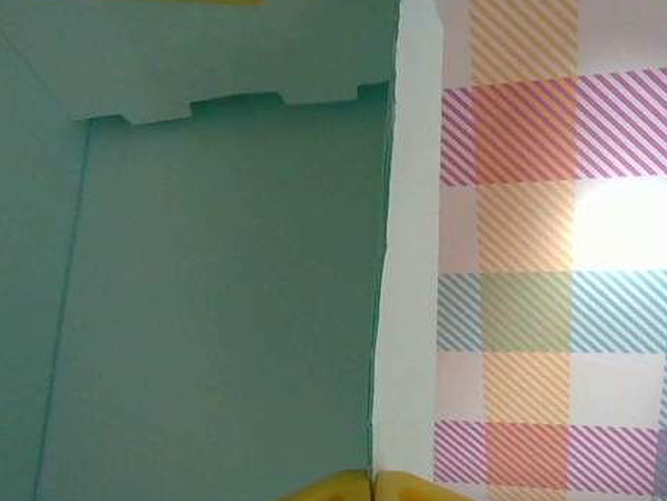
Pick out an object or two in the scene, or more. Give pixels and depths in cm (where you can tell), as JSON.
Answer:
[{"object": "plaid wall", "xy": [616, 228], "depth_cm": 50.9}, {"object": "paper box", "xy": [224, 299]}]

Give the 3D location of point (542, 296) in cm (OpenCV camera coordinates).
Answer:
(20.5, 4.6, 54.8)

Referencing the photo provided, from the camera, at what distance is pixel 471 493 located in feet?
2.124

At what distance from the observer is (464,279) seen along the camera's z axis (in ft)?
1.850

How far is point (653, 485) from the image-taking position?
22.82 inches

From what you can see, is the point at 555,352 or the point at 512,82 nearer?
the point at 512,82

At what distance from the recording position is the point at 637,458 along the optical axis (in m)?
0.574

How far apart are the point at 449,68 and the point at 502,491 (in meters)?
0.466

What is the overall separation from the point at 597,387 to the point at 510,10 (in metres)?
0.370

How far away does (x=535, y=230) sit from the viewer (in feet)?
1.737

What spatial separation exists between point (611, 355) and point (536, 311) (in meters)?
0.086

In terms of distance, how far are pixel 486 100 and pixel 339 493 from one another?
0.477m

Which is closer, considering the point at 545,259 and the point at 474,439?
the point at 545,259

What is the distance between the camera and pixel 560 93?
1.600 ft

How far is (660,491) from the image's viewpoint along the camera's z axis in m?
0.579

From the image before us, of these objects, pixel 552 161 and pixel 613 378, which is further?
pixel 613 378

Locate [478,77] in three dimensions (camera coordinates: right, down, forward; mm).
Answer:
(127, -151, 502)

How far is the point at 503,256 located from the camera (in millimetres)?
546
